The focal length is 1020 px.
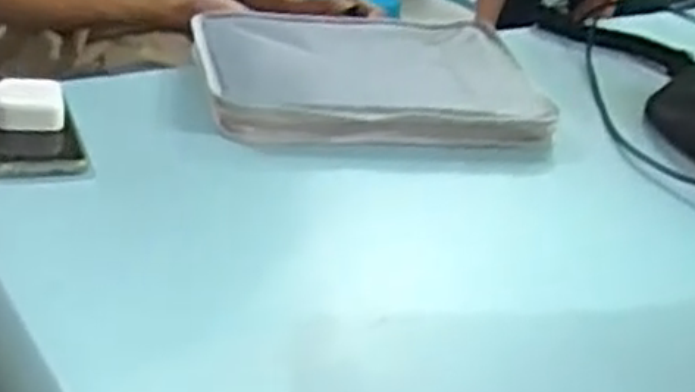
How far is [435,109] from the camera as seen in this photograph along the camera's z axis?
88.2 centimetres

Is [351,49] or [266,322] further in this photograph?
[351,49]

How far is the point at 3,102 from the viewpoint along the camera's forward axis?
2.562 ft

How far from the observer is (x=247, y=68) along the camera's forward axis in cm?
90.8

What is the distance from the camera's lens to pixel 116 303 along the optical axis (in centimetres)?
66.5

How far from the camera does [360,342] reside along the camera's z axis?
0.656 meters

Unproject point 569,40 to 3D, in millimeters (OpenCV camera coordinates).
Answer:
(238, -167, 1118)

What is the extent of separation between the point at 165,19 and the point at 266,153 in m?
0.322

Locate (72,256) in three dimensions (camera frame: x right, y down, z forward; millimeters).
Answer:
(-191, 42, 695)

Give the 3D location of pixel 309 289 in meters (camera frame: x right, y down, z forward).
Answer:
(-0.026, 0.064, 0.691)

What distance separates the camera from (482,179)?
861mm

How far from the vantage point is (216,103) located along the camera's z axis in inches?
33.26

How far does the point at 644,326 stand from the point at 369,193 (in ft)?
0.753

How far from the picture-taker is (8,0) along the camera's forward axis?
1080mm

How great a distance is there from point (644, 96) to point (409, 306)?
450 millimetres

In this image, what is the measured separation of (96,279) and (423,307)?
222 mm

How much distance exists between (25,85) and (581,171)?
471 millimetres

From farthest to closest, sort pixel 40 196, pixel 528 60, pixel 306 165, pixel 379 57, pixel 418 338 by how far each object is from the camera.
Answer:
pixel 528 60 → pixel 379 57 → pixel 306 165 → pixel 40 196 → pixel 418 338

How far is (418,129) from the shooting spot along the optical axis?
876 millimetres

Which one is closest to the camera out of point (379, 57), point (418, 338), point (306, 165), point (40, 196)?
point (418, 338)

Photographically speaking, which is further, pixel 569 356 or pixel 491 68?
pixel 491 68

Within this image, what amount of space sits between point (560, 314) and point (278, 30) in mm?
429
